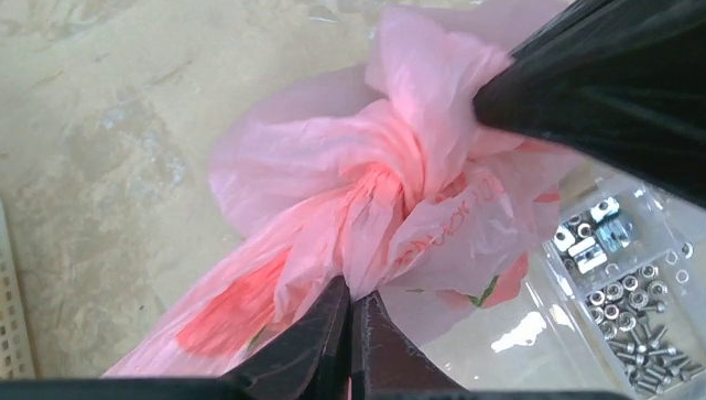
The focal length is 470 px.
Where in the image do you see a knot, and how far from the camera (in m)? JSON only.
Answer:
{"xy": [395, 179], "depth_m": 0.139}

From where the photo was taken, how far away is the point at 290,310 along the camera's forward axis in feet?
0.49

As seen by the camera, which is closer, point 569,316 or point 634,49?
point 634,49

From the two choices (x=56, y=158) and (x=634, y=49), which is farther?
(x=56, y=158)

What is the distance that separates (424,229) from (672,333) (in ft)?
0.91

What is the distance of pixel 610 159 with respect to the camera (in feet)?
0.40

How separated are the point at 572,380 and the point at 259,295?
0.26 metres

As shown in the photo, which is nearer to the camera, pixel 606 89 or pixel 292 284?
pixel 606 89

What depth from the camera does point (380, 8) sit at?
1.055ft

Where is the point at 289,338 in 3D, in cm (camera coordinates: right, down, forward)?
(-1.3, 2.8, 9.4)

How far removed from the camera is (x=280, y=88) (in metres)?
0.33

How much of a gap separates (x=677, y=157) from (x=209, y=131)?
0.969ft

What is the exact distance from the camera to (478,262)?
143 mm

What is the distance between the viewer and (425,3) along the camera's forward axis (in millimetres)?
318

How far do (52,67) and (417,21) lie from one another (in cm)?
31.7

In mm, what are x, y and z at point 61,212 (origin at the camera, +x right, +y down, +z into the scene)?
(-215, 9, 359)

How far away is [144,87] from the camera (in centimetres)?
34.5

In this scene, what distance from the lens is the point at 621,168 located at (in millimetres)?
121
